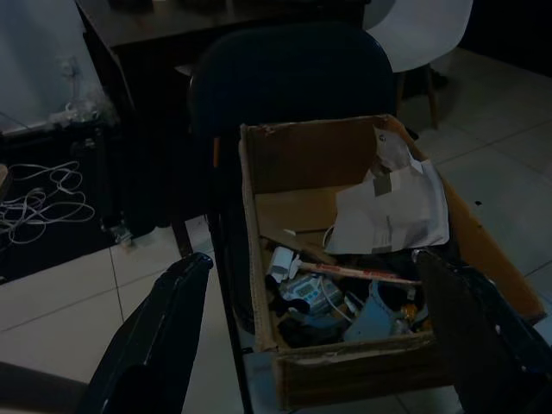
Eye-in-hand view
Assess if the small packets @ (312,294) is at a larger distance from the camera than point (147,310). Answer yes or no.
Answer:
Yes.
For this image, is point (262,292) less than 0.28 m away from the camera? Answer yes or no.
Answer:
No.
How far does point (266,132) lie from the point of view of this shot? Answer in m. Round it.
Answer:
About 0.69 m.
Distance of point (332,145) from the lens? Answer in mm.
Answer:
About 737 mm.
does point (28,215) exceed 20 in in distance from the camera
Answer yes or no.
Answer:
Yes.
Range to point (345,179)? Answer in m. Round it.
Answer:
About 0.81 m.
